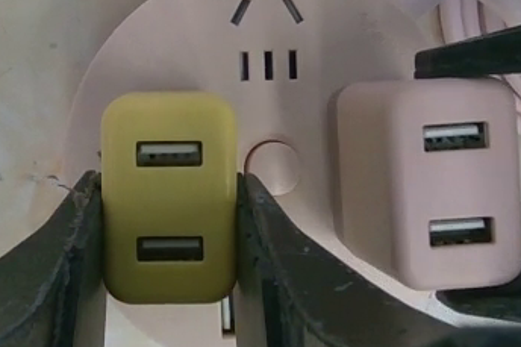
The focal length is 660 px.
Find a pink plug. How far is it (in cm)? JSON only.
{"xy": [429, 181], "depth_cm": 12.2}
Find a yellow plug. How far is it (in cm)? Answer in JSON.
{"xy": [168, 196], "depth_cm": 12.2}
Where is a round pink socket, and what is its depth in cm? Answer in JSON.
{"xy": [262, 37], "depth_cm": 16.6}
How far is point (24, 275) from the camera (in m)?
0.088
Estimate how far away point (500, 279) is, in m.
0.122
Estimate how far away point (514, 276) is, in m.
0.123
